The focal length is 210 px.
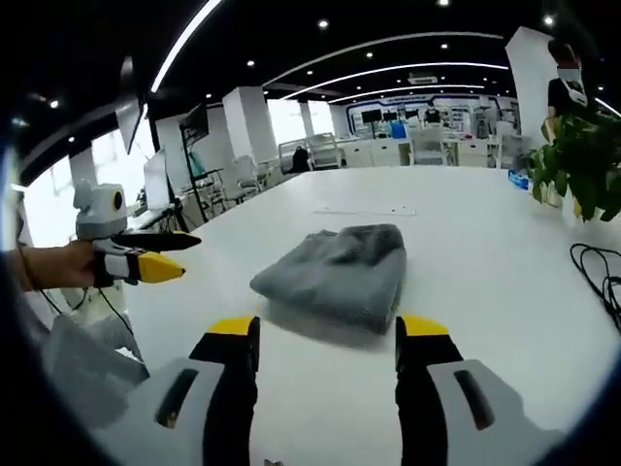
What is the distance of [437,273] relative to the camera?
268 mm

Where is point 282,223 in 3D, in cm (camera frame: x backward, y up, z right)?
(-57.1, 1.2, -10.8)

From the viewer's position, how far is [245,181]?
3.395 m

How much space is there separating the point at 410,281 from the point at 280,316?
191 mm

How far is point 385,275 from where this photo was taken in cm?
23.5

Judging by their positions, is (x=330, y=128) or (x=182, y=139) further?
(x=330, y=128)

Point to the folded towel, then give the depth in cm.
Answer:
(336, 267), 26.8 cm

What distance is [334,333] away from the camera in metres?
0.220

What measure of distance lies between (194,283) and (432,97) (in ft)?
23.310

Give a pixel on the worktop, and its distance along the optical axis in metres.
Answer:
[485,243], 0.289 metres

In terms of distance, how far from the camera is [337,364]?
0.596 feet

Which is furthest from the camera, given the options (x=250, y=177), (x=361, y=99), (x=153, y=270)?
(x=361, y=99)

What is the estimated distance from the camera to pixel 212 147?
4317mm

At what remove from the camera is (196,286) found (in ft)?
1.174

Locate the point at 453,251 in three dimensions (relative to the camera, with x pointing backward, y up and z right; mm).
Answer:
(-299, -41, 228)

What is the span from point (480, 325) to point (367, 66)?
229.89 inches

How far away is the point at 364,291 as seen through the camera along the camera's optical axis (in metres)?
0.219

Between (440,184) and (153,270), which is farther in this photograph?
(440,184)

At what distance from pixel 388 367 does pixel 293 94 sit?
653.3 centimetres
